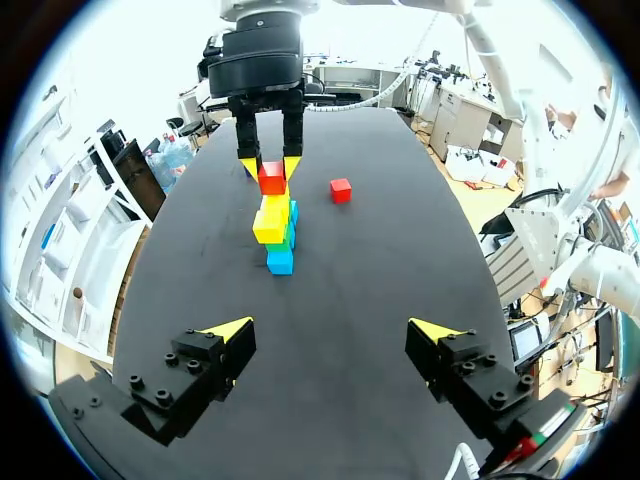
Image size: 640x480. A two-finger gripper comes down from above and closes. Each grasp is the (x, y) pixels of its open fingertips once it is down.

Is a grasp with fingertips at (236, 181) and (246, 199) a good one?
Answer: No

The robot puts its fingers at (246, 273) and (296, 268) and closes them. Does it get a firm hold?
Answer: No

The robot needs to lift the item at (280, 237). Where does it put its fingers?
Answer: [[248, 230], [301, 236]]

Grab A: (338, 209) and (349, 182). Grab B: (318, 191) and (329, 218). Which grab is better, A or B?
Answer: A

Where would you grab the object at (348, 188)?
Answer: [[326, 196], [353, 191]]

